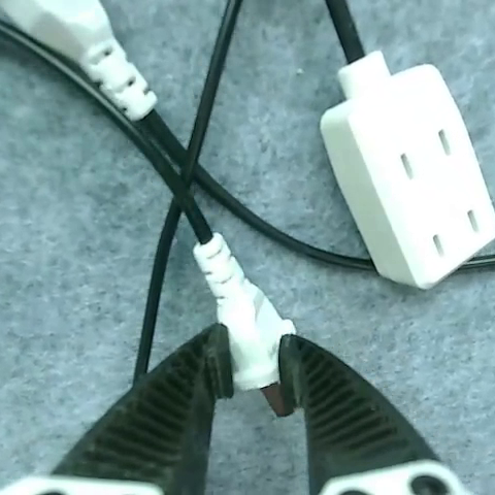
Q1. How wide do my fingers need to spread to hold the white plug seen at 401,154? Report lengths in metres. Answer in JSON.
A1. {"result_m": 0.033}

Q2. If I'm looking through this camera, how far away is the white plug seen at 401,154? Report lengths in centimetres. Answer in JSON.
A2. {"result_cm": 11.0}

